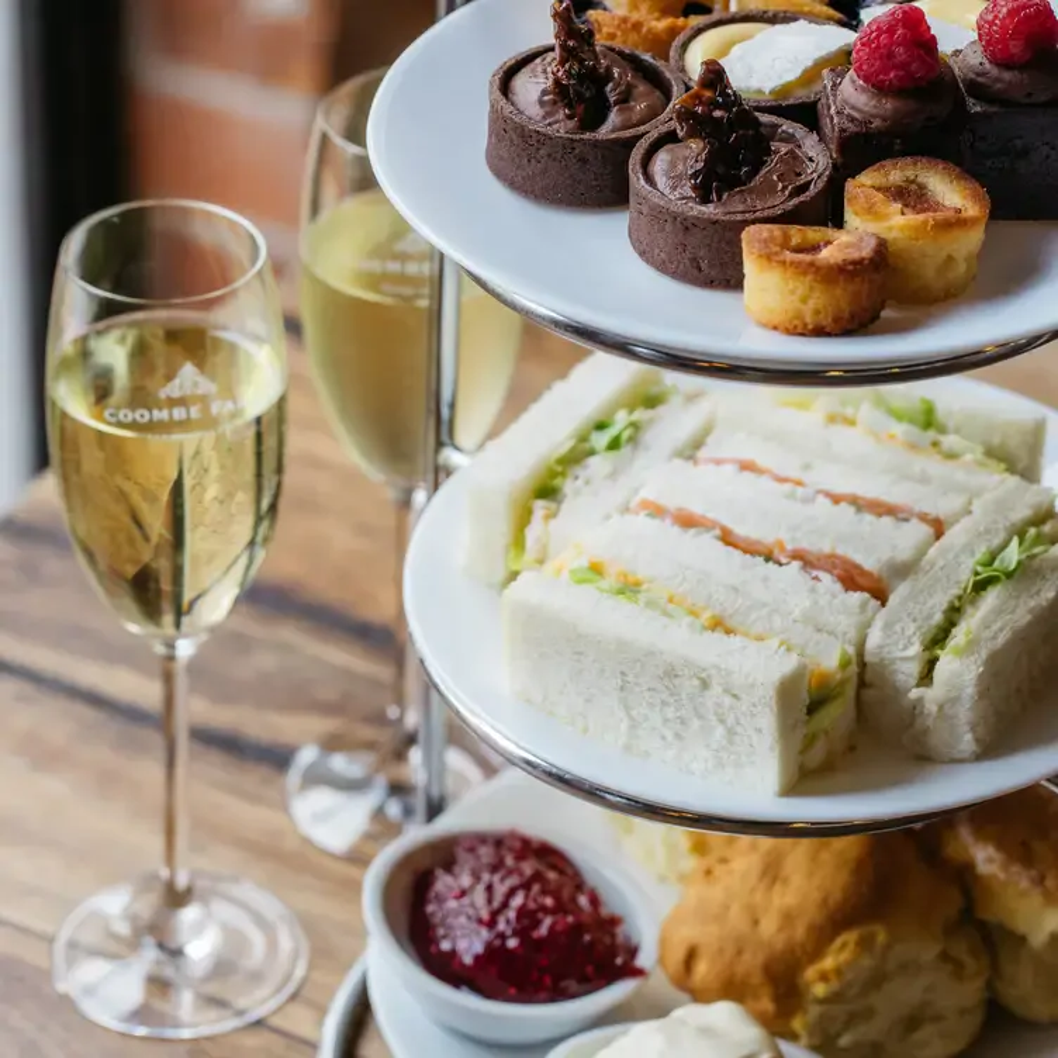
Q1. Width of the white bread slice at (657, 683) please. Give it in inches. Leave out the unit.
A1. 1.2

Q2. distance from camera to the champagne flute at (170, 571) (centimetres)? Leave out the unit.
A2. 70.0

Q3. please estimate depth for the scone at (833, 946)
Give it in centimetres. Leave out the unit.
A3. 67.6

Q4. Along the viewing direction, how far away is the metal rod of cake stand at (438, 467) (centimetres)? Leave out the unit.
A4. 72.8

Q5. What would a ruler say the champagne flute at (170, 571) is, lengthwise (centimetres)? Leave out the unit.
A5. 20.1

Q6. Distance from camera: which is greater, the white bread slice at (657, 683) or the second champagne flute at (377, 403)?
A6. second champagne flute

